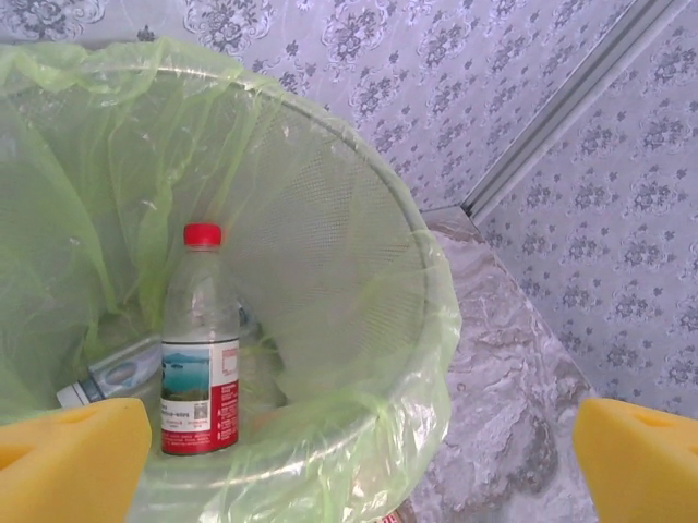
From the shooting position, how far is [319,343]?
15.83 inches

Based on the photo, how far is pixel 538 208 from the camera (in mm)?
754

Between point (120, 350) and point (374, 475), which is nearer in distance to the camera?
point (374, 475)

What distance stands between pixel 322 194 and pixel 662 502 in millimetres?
297

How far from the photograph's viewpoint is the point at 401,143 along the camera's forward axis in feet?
1.845

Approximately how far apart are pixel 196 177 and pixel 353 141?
126 mm

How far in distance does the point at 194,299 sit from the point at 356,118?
261 mm

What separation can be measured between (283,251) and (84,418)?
319 millimetres

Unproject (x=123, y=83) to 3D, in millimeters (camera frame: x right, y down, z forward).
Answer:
(-136, -105, 249)

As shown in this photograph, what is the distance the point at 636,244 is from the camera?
2.093 ft

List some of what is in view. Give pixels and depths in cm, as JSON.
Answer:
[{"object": "bin", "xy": [360, 271], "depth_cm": 34.8}]

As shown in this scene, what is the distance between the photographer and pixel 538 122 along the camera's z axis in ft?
2.272

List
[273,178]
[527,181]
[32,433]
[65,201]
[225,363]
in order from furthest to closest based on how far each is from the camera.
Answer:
[527,181], [225,363], [273,178], [65,201], [32,433]

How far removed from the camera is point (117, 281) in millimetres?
392

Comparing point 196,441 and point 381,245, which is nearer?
point 381,245

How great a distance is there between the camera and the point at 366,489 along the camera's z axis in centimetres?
17.5

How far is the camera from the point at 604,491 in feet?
0.270

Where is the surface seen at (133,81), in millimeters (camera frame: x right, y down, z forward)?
(-132, -108, 253)
